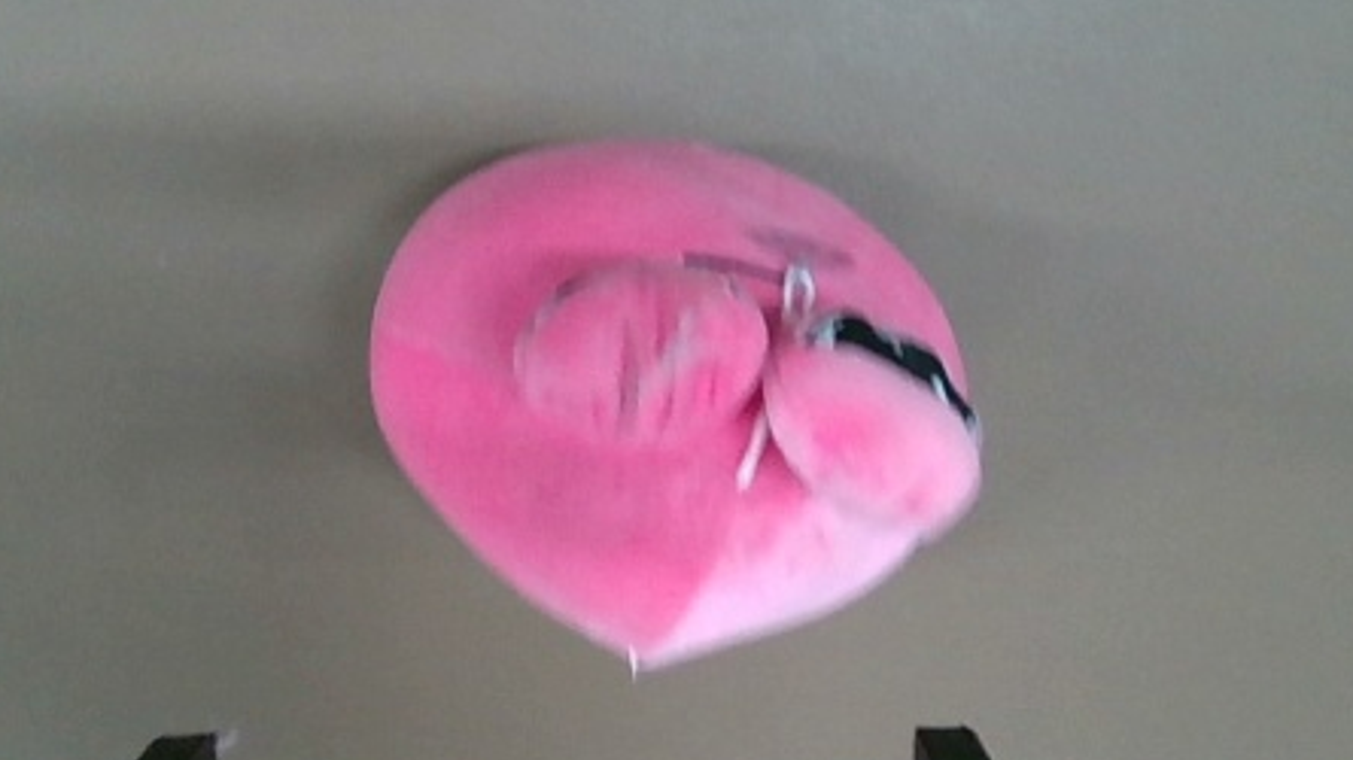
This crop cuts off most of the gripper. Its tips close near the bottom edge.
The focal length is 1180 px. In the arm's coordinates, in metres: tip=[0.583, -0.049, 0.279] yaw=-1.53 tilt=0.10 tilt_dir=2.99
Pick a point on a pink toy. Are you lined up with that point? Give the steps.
Pink toy: pixel (670, 381)
Going straight down, the gripper lands at: (606, 452)
Error right in the picture: about 0.016 m
Error up in the picture: about 0.024 m
Picture right, in the arm's axes = (cos(yaw), sin(yaw)) = (cos(-1.53), sin(-1.53)) = (0.041, -0.999)
Picture up, in the arm's axes = (-sin(yaw), cos(yaw)) = (0.999, 0.041)
Move = error right * picture right + error up * picture up = 0.016 * (0.041, -0.999) + 0.024 * (0.999, 0.041) = (0.025, -0.015) m
Goal = tip + move = (0.583, -0.049) + (0.025, -0.015) = (0.608, -0.064) m
Length of the move = sqrt(0.025^2 + (-0.015)^2) = 0.029 m
Lined up (within 0.02 m)? 0.029 >= 0.02, so no
